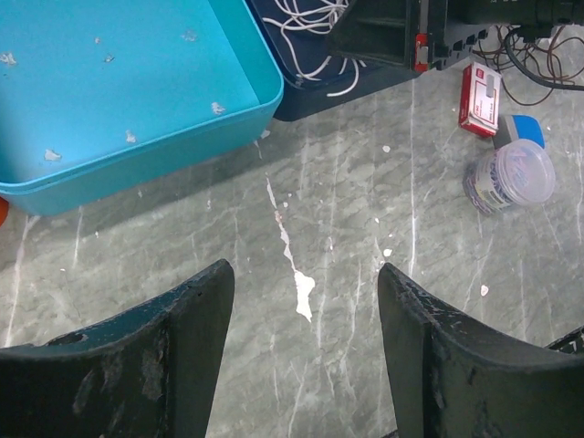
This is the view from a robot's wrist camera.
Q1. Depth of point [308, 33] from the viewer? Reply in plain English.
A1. That's 13.8 inches.

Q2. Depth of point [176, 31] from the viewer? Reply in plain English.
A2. That's 12.4 inches.

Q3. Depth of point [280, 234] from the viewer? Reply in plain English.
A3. That's 12.1 inches.

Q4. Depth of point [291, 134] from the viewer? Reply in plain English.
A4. That's 12.9 inches.

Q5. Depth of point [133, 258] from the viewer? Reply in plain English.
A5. That's 10.8 inches.

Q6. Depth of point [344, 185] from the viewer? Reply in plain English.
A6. That's 13.1 inches.

